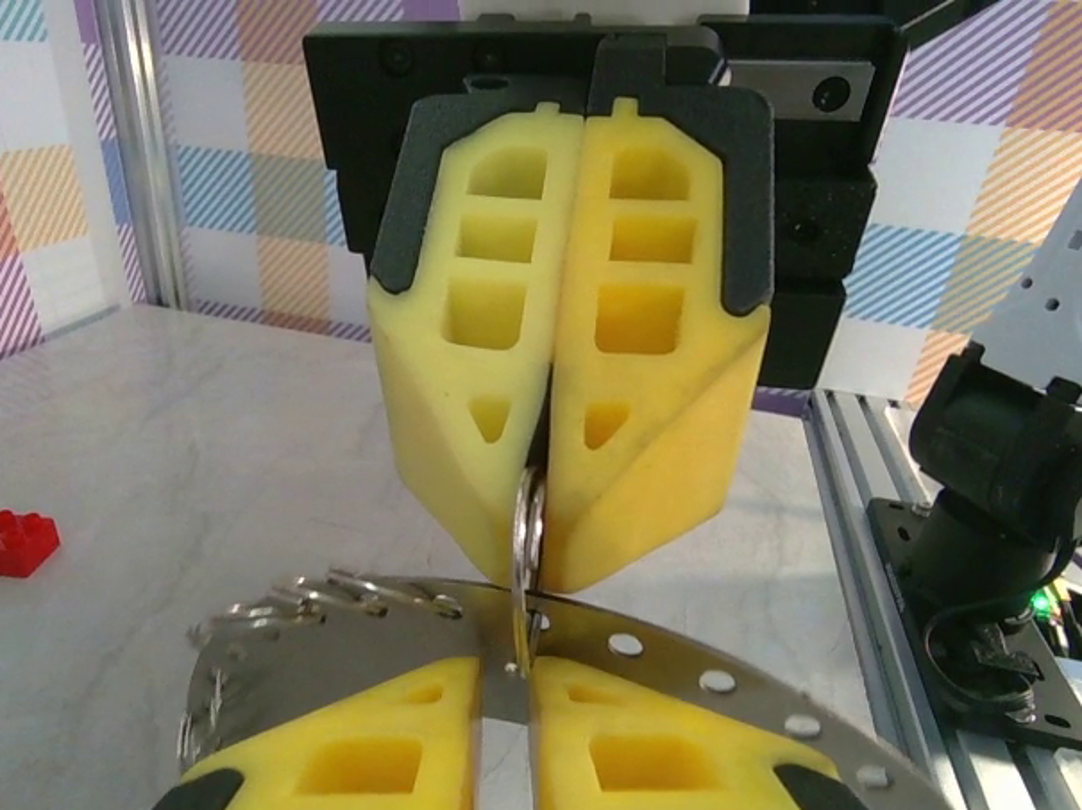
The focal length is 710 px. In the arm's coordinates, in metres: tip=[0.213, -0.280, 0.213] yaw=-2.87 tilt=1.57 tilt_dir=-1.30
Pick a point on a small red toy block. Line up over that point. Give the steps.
Small red toy block: pixel (6, 544)
Going straight down, the gripper lands at: (505, 697)
Error right in the picture ≈ -0.263 m
Error up in the picture ≈ 0.250 m
Picture right, in the arm's axes = (cos(yaw), sin(yaw)) = (cos(-2.87), sin(-2.87)) = (-0.963, -0.268)
Picture up, in the arm's axes = (-sin(yaw), cos(yaw)) = (0.268, -0.963)
Move = error right × picture right + error up × picture up = -0.263 × (-0.963, -0.268) + 0.250 × (0.268, -0.963) = (0.320, -0.170) m
Target = tip + move = (0.213, -0.280) + (0.320, -0.170) = (0.533, -0.450) m
Distance to move = √(0.320² + (-0.170)²) = 0.362 m
Lined up before the move (within 0.02 m)? 0.362 ≥ 0.02, so no
